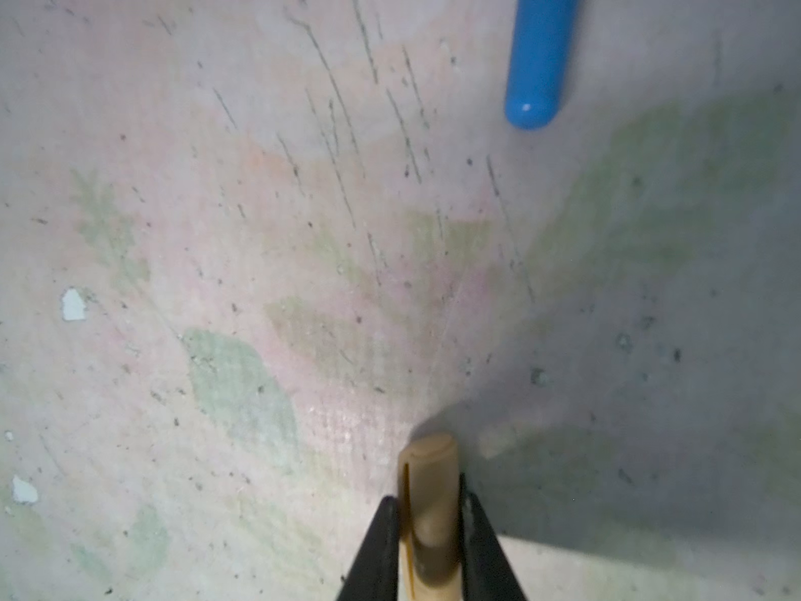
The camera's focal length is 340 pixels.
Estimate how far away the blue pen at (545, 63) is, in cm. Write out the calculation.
Physical span ≈ 1.0 cm
Edge pixels: (510, 58), (566, 66)
Span in the image = √((566 - 510)² + (66 - 58)²) = 57 px
Distance from the camera = focal length × physical span / span in the image = 340 × 1.0 / 57 = 6.0 cm
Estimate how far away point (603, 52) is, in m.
0.065
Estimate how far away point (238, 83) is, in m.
0.082
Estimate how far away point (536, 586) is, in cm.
9.7
